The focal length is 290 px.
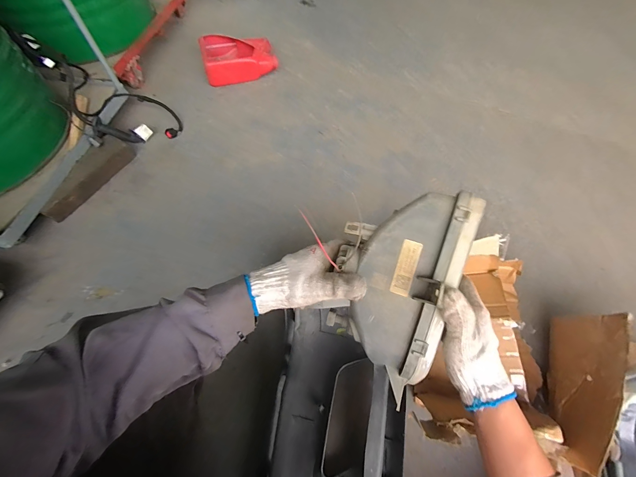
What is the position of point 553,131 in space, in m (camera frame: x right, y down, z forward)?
(0.875, -0.399, 1.080)

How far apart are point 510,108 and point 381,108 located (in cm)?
50.9

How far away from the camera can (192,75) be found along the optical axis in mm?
1263

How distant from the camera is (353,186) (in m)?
0.947

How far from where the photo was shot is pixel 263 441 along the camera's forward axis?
0.607 m

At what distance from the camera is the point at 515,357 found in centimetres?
60.8

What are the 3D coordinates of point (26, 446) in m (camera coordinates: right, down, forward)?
(-0.208, 0.149, 0.208)

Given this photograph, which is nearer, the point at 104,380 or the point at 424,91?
the point at 104,380

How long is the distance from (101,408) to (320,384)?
45.5cm

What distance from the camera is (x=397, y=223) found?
323mm

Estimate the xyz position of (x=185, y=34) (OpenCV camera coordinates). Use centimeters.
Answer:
(-62.0, -95.9, 136.4)

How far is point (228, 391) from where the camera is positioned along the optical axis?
708mm

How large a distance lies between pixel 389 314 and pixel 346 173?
0.720m

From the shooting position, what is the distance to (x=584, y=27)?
144.4 centimetres

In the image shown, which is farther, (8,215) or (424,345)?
(8,215)

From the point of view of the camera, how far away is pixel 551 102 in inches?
46.29

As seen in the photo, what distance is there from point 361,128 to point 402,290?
0.907 metres

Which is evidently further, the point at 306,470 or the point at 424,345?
the point at 306,470

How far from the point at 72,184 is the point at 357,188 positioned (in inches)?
32.88

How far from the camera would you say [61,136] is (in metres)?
0.905

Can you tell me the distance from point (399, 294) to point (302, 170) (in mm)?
722

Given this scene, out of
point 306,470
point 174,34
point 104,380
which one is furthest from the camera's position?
point 174,34

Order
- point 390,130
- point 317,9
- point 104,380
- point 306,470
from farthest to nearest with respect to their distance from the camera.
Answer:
1. point 317,9
2. point 390,130
3. point 306,470
4. point 104,380
